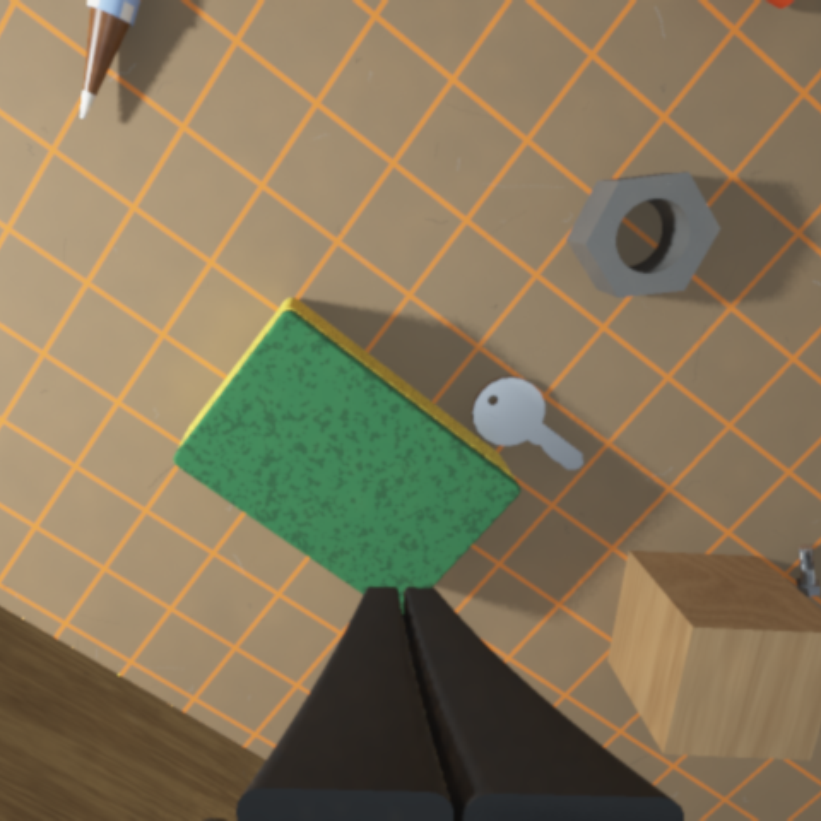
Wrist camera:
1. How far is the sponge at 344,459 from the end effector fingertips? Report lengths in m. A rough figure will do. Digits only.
0.15
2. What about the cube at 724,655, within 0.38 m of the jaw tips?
yes
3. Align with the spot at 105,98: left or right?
left
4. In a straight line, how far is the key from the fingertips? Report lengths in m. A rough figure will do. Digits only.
0.19
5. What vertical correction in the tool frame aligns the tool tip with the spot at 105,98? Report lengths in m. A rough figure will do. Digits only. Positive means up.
+0.08
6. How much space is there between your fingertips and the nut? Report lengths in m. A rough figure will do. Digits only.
0.20
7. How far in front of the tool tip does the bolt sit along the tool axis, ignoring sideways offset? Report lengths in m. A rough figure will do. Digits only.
0.18
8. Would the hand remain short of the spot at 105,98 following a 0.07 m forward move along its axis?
yes
